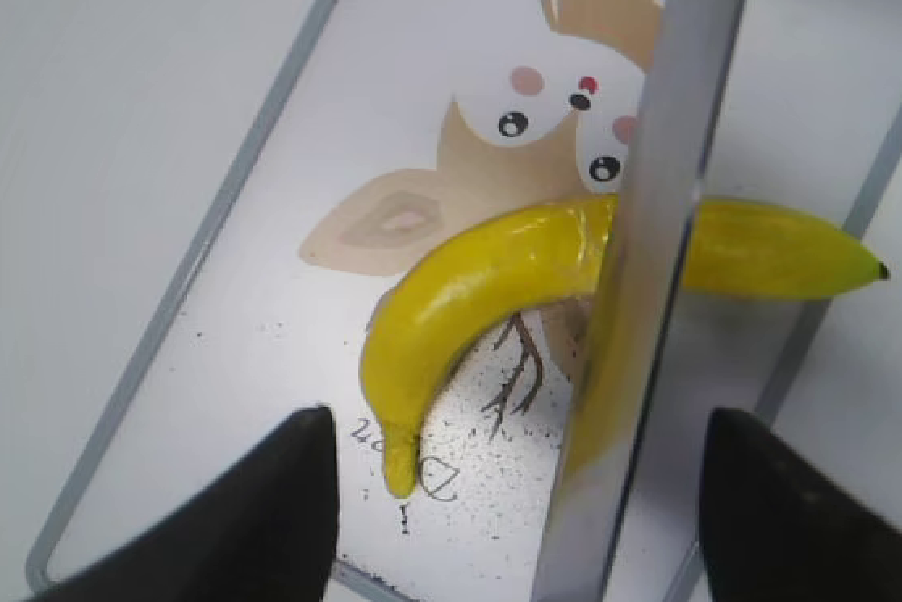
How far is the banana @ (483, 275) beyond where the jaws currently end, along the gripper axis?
14.4cm.
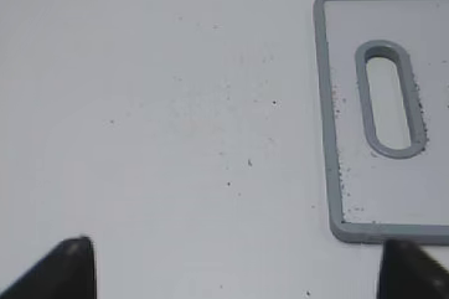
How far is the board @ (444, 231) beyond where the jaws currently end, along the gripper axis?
21.8cm.
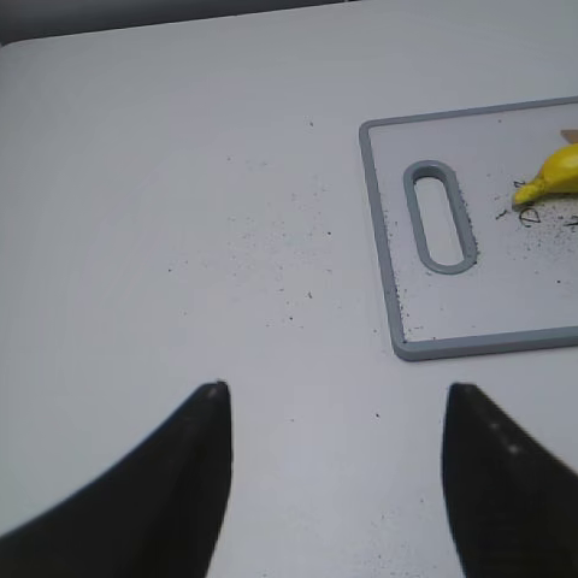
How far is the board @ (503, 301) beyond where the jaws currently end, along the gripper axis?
24.9cm.
